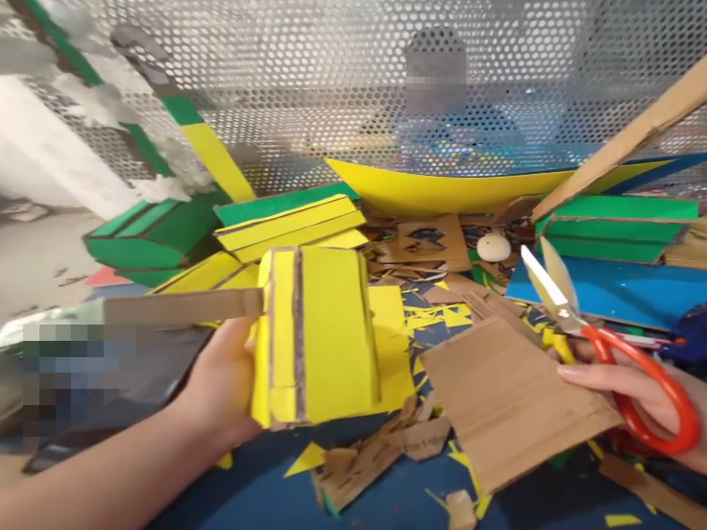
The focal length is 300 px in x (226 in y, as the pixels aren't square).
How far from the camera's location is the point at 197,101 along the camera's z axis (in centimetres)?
47.8

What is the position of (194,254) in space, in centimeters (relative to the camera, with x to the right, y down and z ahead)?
(-19.2, -1.7, 44.9)

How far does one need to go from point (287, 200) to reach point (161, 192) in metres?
0.156

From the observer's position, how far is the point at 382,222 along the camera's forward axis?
0.535 m

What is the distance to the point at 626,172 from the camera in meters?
0.327

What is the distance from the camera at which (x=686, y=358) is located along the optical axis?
21.6cm

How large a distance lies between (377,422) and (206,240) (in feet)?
1.162

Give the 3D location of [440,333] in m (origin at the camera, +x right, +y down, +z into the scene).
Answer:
(0.101, 0.106, 0.337)

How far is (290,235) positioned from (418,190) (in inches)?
7.28

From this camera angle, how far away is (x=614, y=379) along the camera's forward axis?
0.536 feet

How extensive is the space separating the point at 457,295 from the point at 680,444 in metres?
0.263

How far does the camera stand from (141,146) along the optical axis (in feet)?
1.528

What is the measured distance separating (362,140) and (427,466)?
887mm

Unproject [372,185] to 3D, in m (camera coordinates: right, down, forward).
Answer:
(0.028, -0.140, 0.409)

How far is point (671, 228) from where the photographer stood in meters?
0.274

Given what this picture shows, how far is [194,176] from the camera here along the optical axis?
50.6cm

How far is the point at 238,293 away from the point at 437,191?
0.287 metres

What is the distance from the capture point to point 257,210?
0.477 meters
